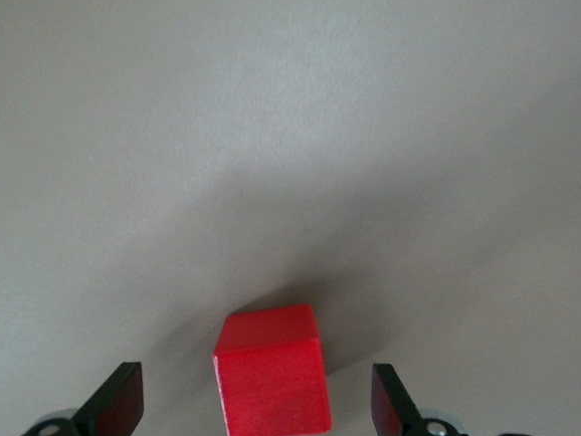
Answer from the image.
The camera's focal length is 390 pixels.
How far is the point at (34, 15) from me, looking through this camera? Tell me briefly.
Roughly 195 mm.

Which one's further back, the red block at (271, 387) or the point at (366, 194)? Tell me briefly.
Looks like the point at (366, 194).

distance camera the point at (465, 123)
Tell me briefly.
Depth: 208 mm.

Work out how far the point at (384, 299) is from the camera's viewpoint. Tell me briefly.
About 218 mm.

